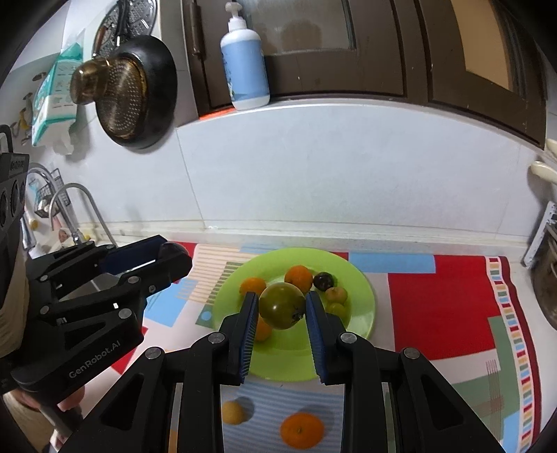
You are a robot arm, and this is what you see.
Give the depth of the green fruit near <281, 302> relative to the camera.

4.4 in

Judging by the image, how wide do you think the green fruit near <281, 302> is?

1.0 in

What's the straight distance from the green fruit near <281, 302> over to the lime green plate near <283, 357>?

5.9 in

